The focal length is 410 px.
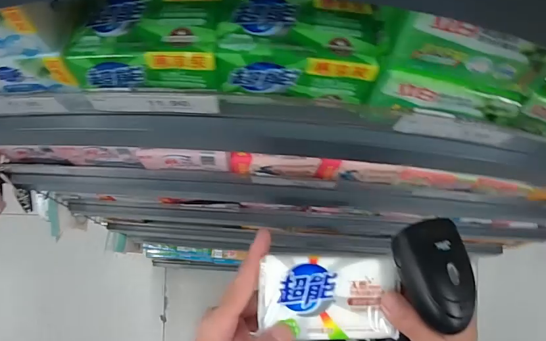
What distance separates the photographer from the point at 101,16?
0.847 ft

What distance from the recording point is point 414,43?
227 millimetres

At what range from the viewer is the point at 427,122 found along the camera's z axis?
294 millimetres

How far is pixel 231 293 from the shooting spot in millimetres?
302

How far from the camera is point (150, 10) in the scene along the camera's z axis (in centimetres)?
25.9

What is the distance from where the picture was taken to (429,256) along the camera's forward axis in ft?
0.939

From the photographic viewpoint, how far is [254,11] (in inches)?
10.33

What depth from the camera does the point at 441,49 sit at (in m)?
0.226
